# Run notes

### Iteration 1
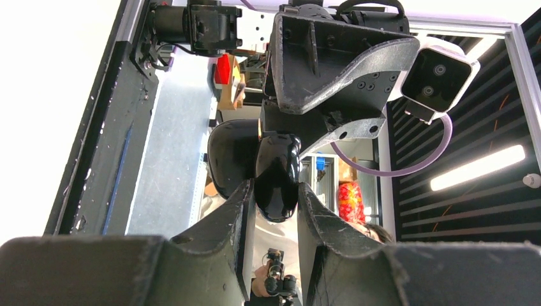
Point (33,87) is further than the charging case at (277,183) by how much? Approx. 132mm.
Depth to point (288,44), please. Approx. 176mm.
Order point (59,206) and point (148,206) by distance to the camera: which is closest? Point (59,206).

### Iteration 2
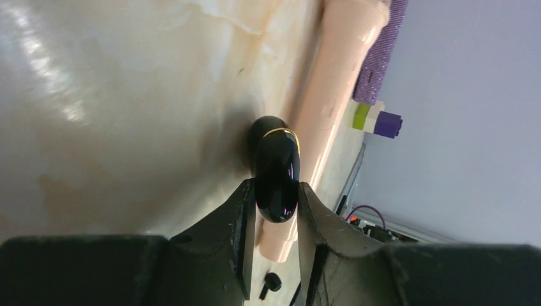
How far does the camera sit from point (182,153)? Approx. 117mm.
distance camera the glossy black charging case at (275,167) Approx. 127mm.
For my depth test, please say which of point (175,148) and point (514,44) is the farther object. Point (514,44).
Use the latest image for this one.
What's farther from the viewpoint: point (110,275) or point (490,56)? Point (490,56).
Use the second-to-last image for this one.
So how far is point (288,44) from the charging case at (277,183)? Approx. 97mm.
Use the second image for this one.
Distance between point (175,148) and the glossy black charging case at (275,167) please Approx. 45mm.
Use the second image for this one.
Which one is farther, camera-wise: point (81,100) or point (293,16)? Point (293,16).
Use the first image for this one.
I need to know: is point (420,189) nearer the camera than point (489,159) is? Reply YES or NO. NO.
